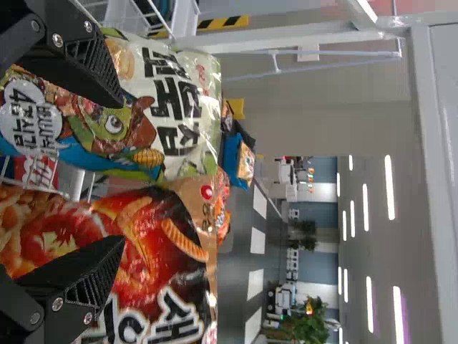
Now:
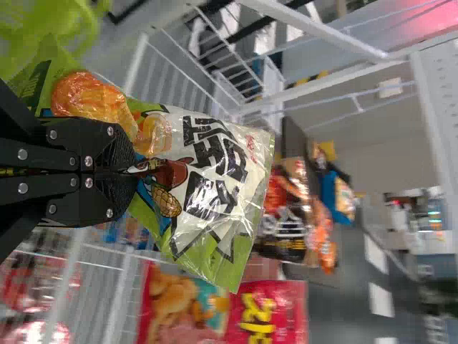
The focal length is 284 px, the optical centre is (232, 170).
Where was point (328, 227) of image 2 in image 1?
[225, 195]
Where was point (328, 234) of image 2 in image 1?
[225, 203]
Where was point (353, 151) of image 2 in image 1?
[261, 113]
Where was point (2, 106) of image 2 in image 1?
moved
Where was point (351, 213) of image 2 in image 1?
[249, 180]
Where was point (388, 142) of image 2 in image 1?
[296, 111]
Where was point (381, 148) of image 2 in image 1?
[288, 115]
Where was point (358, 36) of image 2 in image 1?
out of view
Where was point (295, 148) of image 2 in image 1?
hidden
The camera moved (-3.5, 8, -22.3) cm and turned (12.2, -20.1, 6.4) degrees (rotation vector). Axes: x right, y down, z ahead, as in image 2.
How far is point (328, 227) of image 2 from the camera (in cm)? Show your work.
In image 1: (225, 195)
Lens distortion: small
With the camera's turn undone = (225, 195) rotated by (-12.2, 20.1, -6.4) degrees = (337, 257)
Parallax in y = 257 − 227 = 30 px
Pixels from centre = 257 − 170 = 87 px
Depth = (focal length × move down − pixels from centre × move ahead) ÷ parallax = (284 × 8 − 87 × (-22.3)) ÷ 30 = (2272 − (-1940.1)) ÷ 30 = 4212.1 ÷ 30 = 140.4 cm
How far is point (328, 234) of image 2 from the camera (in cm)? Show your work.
In image 1: (225, 203)
Lens distortion: small
With the camera's turn undone = (225, 203) rotated by (-12.2, 20.1, -6.4) degrees = (339, 266)
Parallax in y = 266 − 234 = 32 px
Pixels from centre = 266 − 170 = 96 px
Depth = (focal length × move down − pixels from centre × move ahead) ÷ parallax = (284 × 8 − 96 × (-22.3)) ÷ 32 = (2272 − (-2140.8)) ÷ 32 = 4412.8 ÷ 32 = 137.9 cm
